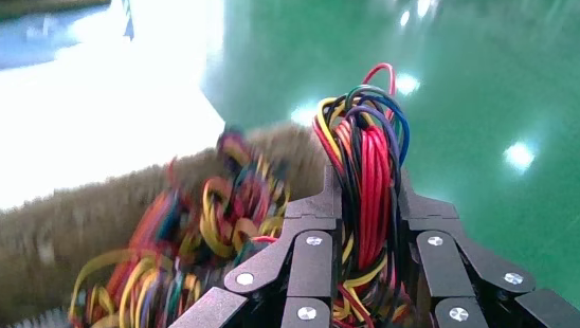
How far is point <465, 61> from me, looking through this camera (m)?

2.409 m

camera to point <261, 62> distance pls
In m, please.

2.228 m

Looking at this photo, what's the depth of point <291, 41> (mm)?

2400 mm

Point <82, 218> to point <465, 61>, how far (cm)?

241.2 cm

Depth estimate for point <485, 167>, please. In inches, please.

70.2 in

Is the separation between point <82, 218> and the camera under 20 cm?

No

